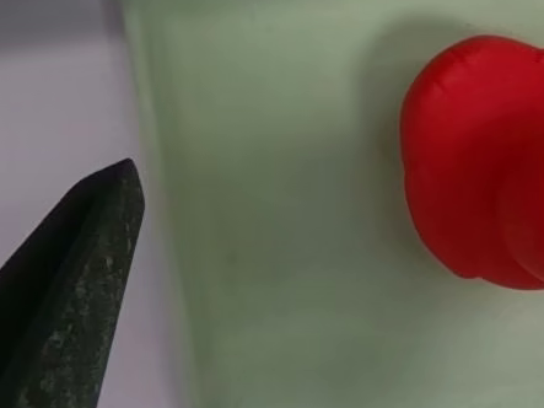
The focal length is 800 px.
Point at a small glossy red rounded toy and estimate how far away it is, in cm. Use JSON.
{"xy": [527, 164], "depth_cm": 13.4}
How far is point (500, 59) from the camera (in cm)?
14.4
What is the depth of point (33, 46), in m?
0.164
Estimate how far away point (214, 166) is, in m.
0.165
